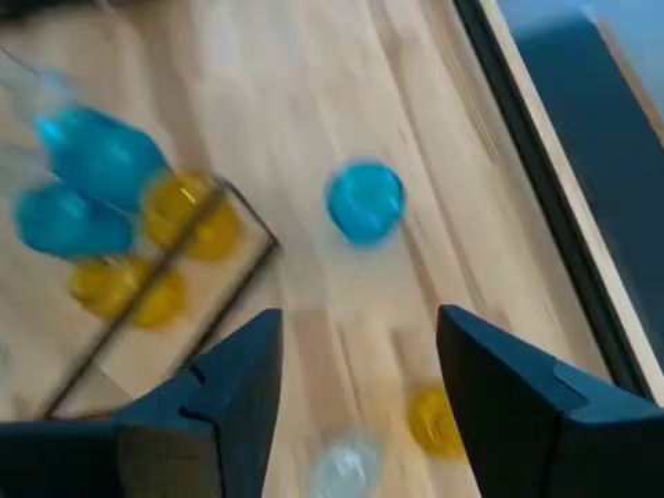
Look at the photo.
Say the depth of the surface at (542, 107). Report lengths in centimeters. 48.3
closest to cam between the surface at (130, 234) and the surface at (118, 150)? surface at (118, 150)
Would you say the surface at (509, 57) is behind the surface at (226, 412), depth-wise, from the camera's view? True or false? True
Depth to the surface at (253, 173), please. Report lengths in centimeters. 50.0
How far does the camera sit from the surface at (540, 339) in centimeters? 43.1
